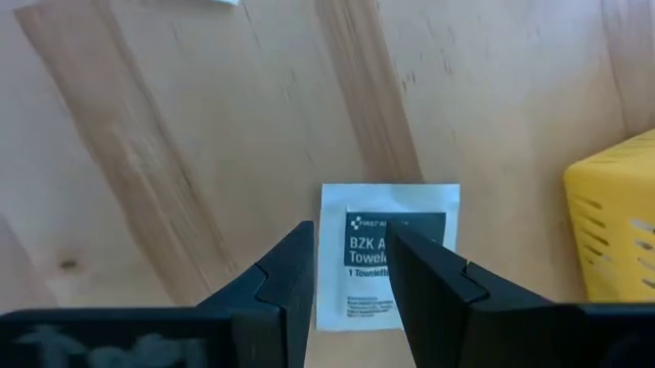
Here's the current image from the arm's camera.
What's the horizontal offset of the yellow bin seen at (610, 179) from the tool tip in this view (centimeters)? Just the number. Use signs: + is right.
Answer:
+7.9
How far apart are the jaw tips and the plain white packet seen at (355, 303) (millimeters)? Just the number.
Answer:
30
